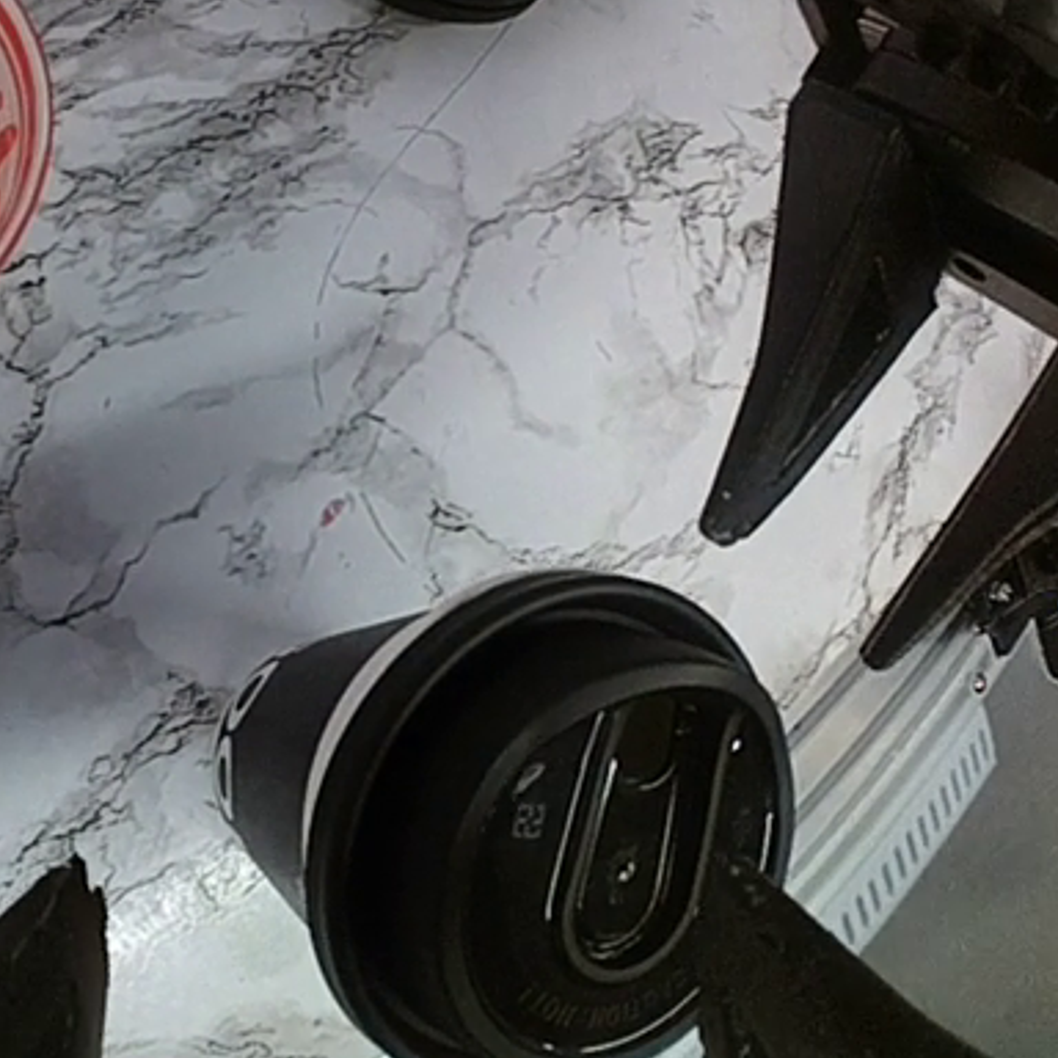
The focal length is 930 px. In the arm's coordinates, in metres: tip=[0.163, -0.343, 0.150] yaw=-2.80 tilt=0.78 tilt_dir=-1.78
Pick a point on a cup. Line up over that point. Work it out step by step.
Cup: pixel (489, 789)
Where the gripper would land: (308, 866)
Error right in the picture: about 0.018 m
Error up in the picture: about 0.013 m
Picture right, in the arm's axes = (cos(yaw), sin(yaw)) = (cos(-2.80), sin(-2.80)) = (-0.942, -0.335)
Picture up, in the arm's axes = (-sin(yaw), cos(yaw)) = (0.335, -0.942)
Move = error right * picture right + error up * picture up = 0.018 * (-0.942, -0.335) + 0.013 * (0.335, -0.942) = (-0.013, -0.018) m
Goal = tip + move = (0.163, -0.343) + (-0.013, -0.018) = (0.150, -0.361) m
Length of the move = sqrt((-0.013)^2 + (-0.018)^2) = 0.022 m
Lined up to begin with (within 0.02 m)? 0.022 >= 0.02, so no
